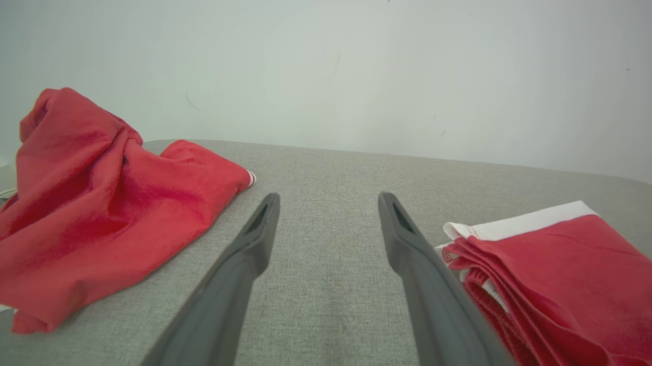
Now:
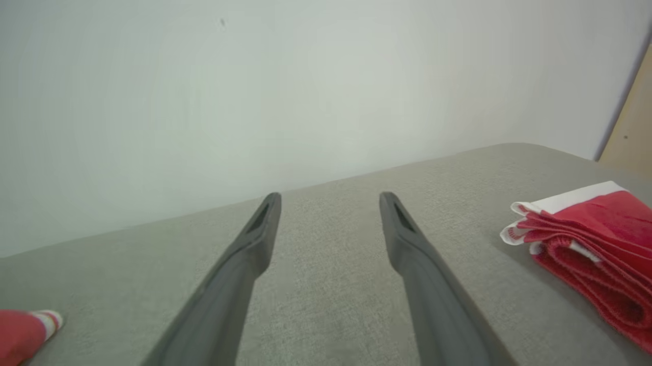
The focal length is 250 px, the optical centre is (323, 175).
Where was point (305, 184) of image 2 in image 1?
[405, 154]
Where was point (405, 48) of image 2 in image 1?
[551, 42]
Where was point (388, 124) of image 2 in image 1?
[506, 117]
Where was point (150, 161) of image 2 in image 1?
[290, 100]
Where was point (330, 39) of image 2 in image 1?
[476, 20]
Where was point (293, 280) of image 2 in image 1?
[411, 207]
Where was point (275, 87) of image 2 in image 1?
[409, 57]
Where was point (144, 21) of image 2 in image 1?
out of view
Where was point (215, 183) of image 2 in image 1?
[332, 132]
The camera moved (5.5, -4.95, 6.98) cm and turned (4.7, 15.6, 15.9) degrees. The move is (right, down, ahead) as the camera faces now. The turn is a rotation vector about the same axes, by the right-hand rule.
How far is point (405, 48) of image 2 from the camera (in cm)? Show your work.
Match in image 1: (551, 42)
Lens distortion: too large to triangulate
Estimated depth ≈ 51.4 cm
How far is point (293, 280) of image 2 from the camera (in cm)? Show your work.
Match in image 1: (411, 207)
Lens distortion: small
With the camera's turn undone = (411, 207) rotated by (-4.7, -15.6, -15.9) degrees = (349, 210)
Shift in y = 210 - 280 = -70 px
Pixels from centre = 210 - 175 = 35 px
Depth = (focal length * move down - pixels from centre * move ahead) / shift = (250 * (-4.95) - 35 * 6.98) / (-70) = (-1237.5 - 244.3) / (-70) = -1481.8 / (-70) = 21.2 cm
